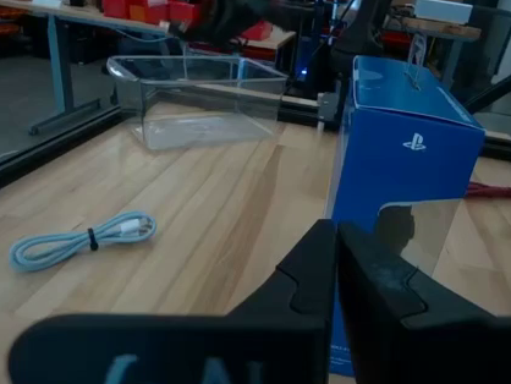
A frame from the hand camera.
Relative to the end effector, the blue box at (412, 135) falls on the right.
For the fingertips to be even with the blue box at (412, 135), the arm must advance 9.2 cm.
